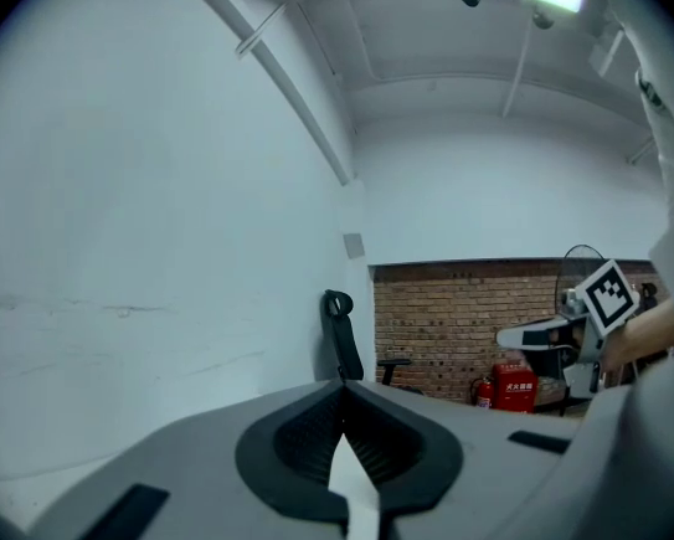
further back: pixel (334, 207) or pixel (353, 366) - pixel (334, 207)
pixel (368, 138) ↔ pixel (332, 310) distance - 6 ft
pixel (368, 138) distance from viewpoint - 6 ft
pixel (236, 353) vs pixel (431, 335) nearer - pixel (236, 353)
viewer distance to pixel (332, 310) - 4 ft
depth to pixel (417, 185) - 5 ft
